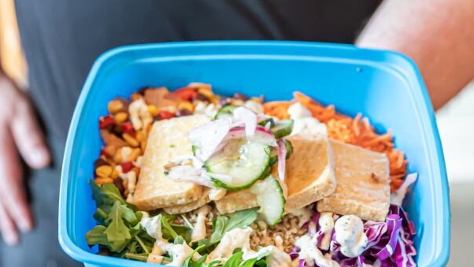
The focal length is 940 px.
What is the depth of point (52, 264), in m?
0.731
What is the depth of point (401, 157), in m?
0.563
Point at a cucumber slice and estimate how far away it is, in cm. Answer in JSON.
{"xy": [239, 163], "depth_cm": 51.6}
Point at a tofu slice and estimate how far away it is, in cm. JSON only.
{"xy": [298, 174], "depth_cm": 53.4}
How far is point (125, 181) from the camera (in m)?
0.553
